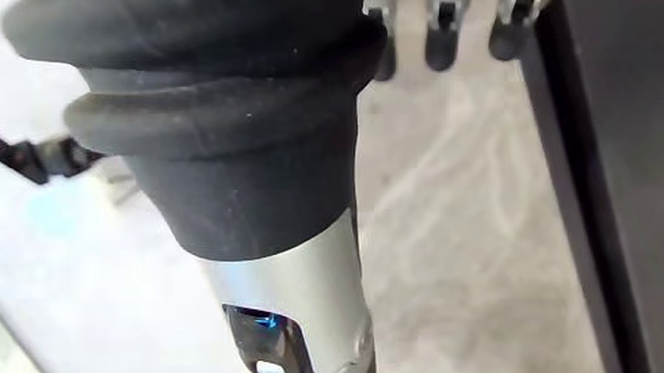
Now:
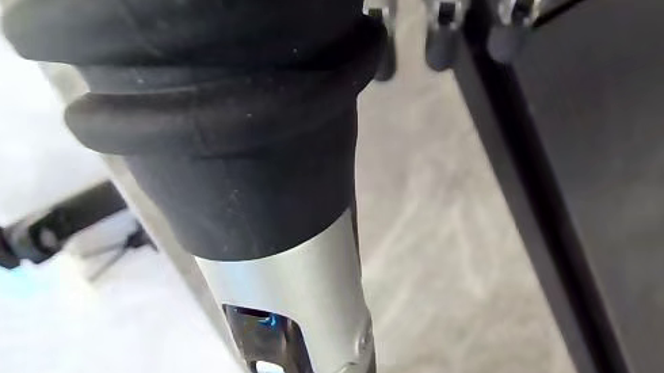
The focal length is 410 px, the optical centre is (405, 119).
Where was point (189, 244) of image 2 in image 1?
on the gripper
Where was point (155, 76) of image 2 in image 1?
on the gripper
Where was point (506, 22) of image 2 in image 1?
on the gripper
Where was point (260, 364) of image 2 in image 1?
on the gripper
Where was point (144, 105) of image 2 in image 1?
on the gripper
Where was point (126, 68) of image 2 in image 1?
on the gripper
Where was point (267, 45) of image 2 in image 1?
on the gripper
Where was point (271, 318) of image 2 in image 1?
on the gripper
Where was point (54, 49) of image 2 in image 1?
on the gripper
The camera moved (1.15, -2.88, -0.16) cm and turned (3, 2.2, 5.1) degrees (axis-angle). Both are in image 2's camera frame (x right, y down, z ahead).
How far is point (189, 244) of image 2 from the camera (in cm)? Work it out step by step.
In image 1: it moves with the camera, so can't triangulate
Depth ~ 6.9 cm
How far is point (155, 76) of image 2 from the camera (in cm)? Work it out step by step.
In image 1: it moves with the camera, so can't triangulate
Depth ~ 5.2 cm
